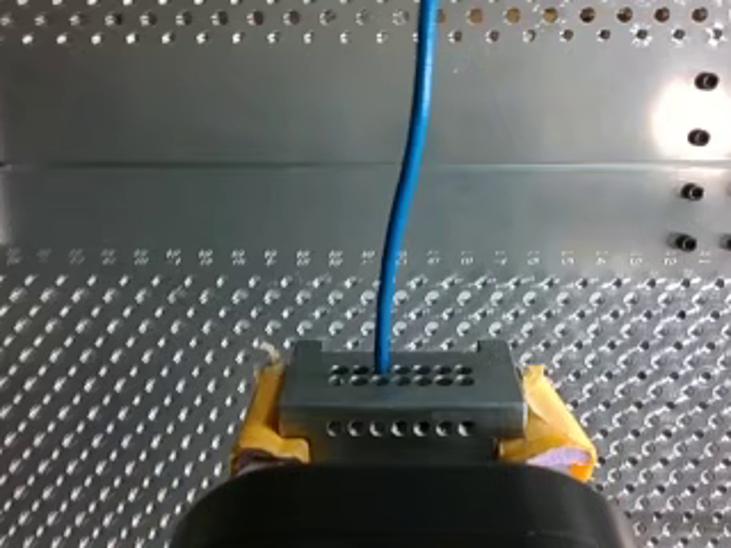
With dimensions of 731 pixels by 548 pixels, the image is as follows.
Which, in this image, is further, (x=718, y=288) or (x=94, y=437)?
(x=94, y=437)

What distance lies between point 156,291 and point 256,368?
0.079m

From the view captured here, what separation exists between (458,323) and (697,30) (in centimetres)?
20.9

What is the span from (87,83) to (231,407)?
0.701ft

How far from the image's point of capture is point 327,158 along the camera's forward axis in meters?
0.404

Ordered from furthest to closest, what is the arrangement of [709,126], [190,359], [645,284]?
[190,359]
[645,284]
[709,126]

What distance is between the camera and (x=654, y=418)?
0.434 m

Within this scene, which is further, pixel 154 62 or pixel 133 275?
pixel 133 275

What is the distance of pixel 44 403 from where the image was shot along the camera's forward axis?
0.459 meters

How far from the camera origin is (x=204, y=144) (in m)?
0.408

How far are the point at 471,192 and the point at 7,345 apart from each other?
12.20 inches

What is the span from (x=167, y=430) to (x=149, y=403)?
0.073ft

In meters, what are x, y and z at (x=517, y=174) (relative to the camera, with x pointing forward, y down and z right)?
(0.398, -0.058, 0.088)

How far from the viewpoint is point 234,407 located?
0.449 meters

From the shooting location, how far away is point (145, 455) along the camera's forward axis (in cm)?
46.6

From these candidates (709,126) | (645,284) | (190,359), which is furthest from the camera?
(190,359)

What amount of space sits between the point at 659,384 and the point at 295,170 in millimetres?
261

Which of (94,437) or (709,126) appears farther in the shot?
(94,437)

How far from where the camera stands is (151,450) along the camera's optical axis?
462mm

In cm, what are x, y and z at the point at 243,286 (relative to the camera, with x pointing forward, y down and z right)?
(42.9, 0.8, -7.6)

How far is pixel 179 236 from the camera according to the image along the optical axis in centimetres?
42.3

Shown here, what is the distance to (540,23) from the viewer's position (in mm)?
376

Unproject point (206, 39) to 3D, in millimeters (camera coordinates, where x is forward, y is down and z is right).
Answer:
(393, -131, -88)
